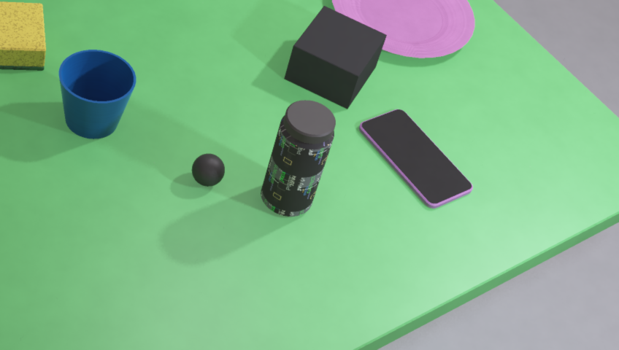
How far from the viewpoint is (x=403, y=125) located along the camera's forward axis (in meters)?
1.74

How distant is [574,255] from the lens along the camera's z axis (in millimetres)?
2528

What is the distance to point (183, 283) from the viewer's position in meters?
1.50

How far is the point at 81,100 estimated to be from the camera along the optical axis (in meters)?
1.56

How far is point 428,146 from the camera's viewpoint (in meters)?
1.73

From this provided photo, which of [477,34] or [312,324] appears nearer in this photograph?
[312,324]

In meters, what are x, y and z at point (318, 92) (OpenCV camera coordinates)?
(0.012, -0.109, 1.753)

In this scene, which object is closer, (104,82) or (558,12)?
(104,82)

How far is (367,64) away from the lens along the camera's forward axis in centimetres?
173.4

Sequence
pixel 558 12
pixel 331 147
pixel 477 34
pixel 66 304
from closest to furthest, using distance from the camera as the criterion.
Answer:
pixel 66 304, pixel 331 147, pixel 477 34, pixel 558 12

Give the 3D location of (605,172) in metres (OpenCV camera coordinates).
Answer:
(0.396, -0.003, 1.778)

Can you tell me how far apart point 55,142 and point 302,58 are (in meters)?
0.34

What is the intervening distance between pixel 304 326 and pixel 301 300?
0.04m

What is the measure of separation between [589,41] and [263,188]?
1.58 metres

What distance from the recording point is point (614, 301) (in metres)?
2.47

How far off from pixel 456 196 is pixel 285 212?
0.760ft

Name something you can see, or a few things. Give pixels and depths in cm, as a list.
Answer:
- box (335,57): 172.3 cm
- jar (298,157): 152.1 cm

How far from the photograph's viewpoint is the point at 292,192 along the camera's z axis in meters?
1.56
